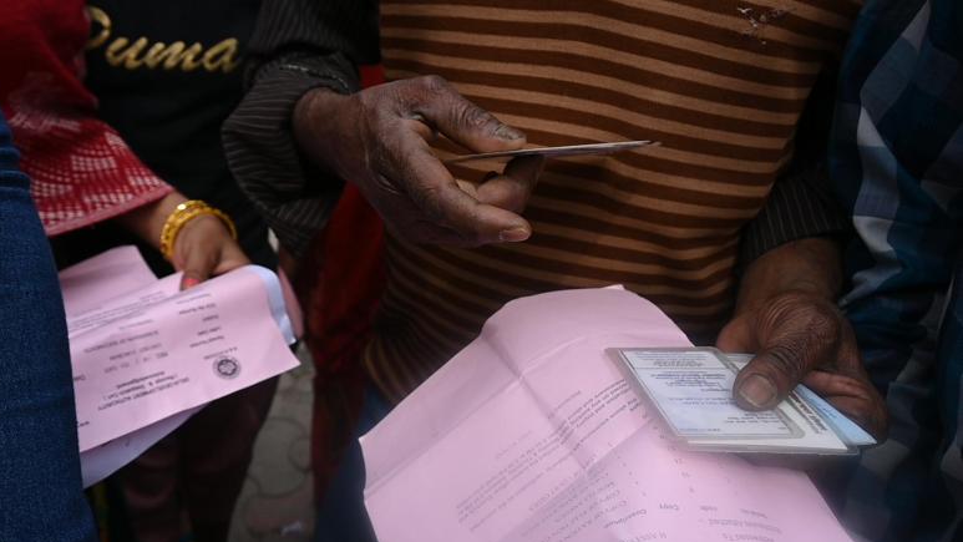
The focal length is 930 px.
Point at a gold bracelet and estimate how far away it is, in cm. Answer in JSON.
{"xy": [186, 217], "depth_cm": 83.4}
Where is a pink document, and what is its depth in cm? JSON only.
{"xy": [162, 349], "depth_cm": 67.5}
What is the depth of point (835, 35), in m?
0.67
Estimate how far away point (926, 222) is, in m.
0.64
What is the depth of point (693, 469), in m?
0.52
